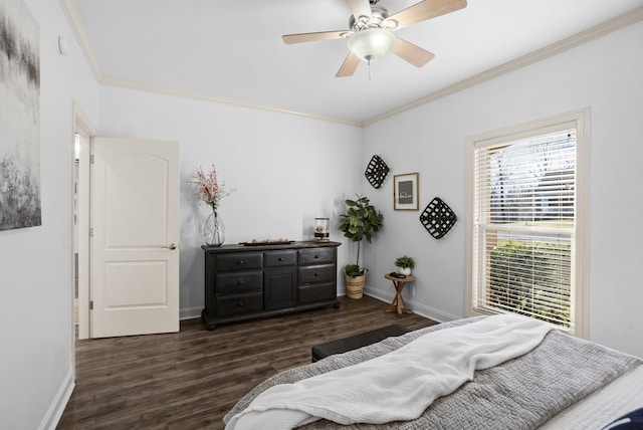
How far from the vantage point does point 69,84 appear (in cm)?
229

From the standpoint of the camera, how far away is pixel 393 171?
175 inches

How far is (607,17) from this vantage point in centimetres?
231

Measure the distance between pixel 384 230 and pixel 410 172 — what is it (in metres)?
0.95

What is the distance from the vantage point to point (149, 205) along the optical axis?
3.33 metres

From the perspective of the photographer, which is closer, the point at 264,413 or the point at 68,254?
the point at 264,413

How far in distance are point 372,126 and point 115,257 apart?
12.5ft

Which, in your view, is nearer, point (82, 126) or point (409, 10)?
point (409, 10)

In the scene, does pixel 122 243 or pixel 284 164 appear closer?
pixel 122 243

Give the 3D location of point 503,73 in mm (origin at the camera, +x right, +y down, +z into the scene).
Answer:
(1796, -1390, 3074)

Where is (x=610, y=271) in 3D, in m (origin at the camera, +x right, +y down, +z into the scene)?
(2.20, 0.43, 2.38)

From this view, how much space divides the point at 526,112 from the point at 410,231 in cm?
187

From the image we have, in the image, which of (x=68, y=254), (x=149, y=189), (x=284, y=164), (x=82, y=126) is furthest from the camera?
(x=284, y=164)

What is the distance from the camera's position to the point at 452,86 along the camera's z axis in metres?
3.51

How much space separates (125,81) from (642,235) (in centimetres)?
486

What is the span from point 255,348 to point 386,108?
342 centimetres

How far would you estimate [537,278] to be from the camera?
2.89 metres

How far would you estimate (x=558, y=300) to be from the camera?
8.99 ft

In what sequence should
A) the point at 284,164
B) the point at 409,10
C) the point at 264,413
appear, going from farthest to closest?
the point at 284,164 > the point at 409,10 > the point at 264,413

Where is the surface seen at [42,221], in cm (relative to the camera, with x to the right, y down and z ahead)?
(-156, 4, 175)

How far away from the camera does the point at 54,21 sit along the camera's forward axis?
1952 mm

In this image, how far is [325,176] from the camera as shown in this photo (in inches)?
188

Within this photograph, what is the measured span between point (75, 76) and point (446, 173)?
3663 millimetres
